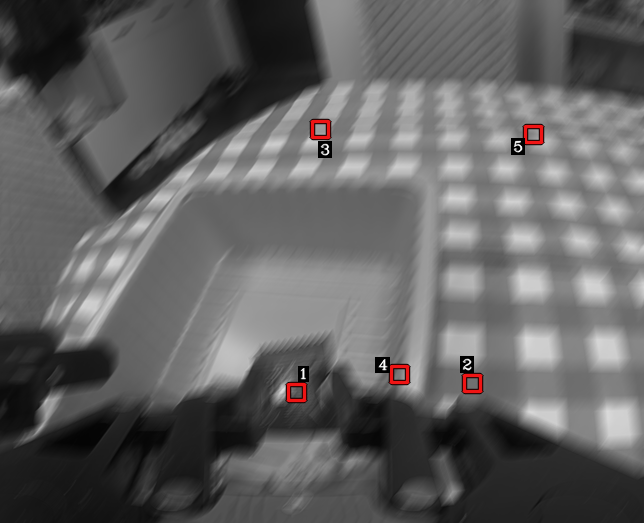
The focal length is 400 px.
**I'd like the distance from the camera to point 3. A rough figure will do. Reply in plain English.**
The camera depth at point 3 is 51 cm.

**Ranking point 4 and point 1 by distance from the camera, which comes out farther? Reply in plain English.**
Of the two, point 4 and point 1, the farther is point 4.

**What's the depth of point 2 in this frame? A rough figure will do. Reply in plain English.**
The photo places point 2 at a depth of 24 cm.

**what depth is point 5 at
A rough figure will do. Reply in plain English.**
Point 5 has a depth from the camera of 43 cm.

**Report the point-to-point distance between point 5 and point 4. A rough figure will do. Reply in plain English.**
Measured in 3D, the distance from point 5 to point 4 is 39 cm.

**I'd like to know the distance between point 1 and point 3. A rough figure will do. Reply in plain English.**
From point 1 to point 3 it is 44 cm.

